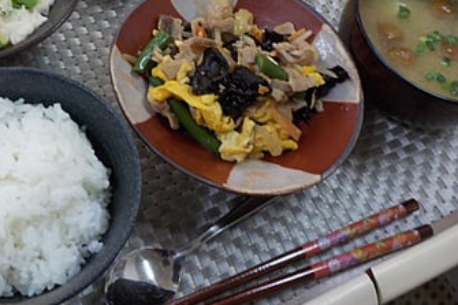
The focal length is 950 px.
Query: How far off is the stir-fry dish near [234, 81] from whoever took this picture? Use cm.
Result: 59.6 centimeters
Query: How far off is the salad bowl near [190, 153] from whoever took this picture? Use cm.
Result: 57.5 centimeters
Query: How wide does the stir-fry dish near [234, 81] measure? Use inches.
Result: 4.8 inches
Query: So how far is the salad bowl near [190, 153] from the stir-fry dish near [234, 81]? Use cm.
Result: 5.5 centimeters
